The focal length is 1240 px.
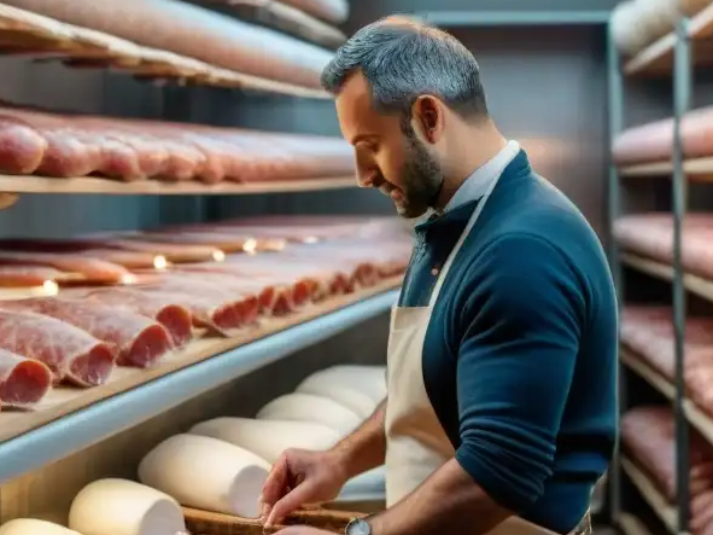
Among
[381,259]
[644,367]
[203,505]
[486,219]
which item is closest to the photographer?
[486,219]

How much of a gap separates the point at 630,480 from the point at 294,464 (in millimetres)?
4306

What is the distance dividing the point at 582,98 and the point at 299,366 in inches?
94.0

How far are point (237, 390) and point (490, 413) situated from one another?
2579 millimetres

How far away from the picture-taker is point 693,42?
517 centimetres

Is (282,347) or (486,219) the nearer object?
(486,219)

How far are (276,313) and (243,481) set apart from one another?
1.71ft

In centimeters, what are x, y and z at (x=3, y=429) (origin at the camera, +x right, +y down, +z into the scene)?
(-54, 25, 192)

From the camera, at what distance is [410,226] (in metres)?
5.65

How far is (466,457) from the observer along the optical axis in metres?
1.83

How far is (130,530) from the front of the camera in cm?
270

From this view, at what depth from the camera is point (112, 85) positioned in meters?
4.76

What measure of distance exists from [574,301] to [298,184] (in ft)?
9.08

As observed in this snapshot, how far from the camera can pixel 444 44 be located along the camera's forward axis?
2.08m

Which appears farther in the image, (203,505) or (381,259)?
(381,259)

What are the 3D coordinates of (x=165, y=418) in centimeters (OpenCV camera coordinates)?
(-55, 44, 364)

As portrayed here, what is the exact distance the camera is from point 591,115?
657cm

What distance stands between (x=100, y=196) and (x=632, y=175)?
3.01m

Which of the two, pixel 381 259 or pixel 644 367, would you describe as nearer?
pixel 381 259

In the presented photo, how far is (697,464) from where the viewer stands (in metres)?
4.93

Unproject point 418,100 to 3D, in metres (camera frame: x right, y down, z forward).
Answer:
(0.10, -0.27, 2.01)

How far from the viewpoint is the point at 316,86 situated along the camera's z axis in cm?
510

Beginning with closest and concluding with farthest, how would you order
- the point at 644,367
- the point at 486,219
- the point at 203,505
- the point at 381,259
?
the point at 486,219 < the point at 203,505 < the point at 381,259 < the point at 644,367
